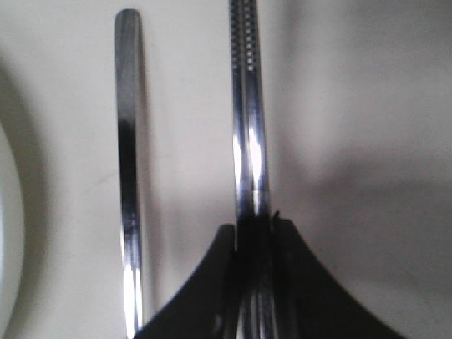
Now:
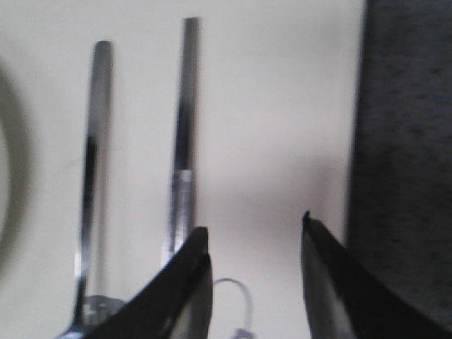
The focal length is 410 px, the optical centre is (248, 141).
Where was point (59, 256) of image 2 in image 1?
[100, 301]
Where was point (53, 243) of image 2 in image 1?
[89, 284]
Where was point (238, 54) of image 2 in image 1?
[321, 11]
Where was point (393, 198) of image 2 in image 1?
out of view
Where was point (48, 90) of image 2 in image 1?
[61, 84]
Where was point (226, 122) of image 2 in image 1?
[309, 111]
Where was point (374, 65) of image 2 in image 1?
out of view
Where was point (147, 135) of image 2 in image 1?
[199, 136]
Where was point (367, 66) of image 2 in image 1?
out of view
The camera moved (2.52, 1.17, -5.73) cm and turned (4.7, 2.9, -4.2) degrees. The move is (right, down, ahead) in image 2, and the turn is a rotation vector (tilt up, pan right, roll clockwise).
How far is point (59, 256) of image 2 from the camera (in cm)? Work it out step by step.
Match in image 1: (100, 301)
Lens distortion: small
Corrected for the turn = (100, 301) rotated by (-4.7, -2.9, 4.2) degrees = (57, 332)
Parallax in y = 332 − 256 = 76 px
Pixels from centre = 332 − 141 = 191 px
Depth = (focal length × move down − pixels from centre × move ahead) ÷ parallax = (410 × 1.17 − 191 × (-5.73)) ÷ 76 = (479.7 − (-1094.43)) ÷ 76 = 1574.13 ÷ 76 = 20.7 cm
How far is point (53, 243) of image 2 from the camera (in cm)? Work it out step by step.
Match in image 1: (89, 284)
Lens distortion: small
Corrected for the turn = (89, 284) rotated by (-4.7, -2.9, 4.2) degrees = (47, 313)
Parallax in y = 313 − 243 = 70 px
Pixels from centre = 313 − 141 = 172 px
Depth = (focal length × move down − pixels from centre × move ahead) ÷ parallax = (410 × 1.17 − 172 × (-5.73)) ÷ 70 = (479.7 − (-985.56)) ÷ 70 = 1465.26 ÷ 70 = 20.9 cm
